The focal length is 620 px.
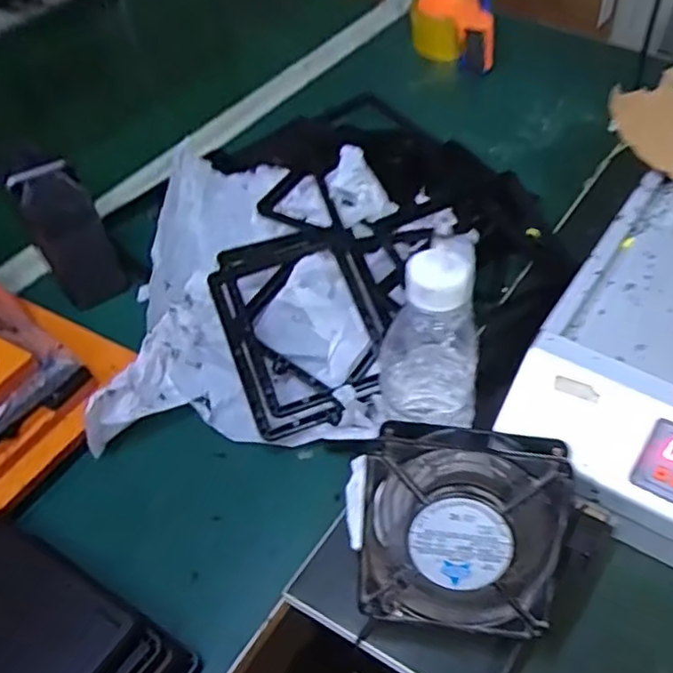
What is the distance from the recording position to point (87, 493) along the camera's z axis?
19.84 inches

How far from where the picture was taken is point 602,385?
1.159 ft

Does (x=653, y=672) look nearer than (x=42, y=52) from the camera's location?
Yes

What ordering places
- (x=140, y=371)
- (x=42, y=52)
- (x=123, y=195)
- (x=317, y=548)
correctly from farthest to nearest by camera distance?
(x=42, y=52) → (x=123, y=195) → (x=140, y=371) → (x=317, y=548)

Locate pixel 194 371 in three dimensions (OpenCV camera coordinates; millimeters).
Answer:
(-114, 35, 554)

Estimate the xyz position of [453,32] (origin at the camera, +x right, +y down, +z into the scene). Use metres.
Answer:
(0.163, -0.387, 0.867)

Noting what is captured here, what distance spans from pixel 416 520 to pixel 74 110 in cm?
112.3

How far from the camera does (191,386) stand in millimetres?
553

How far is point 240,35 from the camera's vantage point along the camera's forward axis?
1378 millimetres

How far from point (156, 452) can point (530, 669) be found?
32.9 cm

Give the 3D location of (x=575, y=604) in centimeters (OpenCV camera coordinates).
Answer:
(15.8, 17.8, 36.5)

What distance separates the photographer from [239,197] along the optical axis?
683mm

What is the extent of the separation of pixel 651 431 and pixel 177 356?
1.253ft

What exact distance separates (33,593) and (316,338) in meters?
0.287

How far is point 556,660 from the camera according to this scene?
0.350 metres

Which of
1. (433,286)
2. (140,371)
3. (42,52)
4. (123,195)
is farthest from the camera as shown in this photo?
(42,52)

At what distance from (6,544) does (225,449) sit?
16.0 centimetres

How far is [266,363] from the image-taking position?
0.526 meters

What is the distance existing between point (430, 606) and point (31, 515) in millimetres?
311

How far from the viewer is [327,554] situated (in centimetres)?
42.9

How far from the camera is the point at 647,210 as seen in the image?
0.454 m

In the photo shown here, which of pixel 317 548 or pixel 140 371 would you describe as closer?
pixel 317 548

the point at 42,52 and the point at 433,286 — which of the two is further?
the point at 42,52
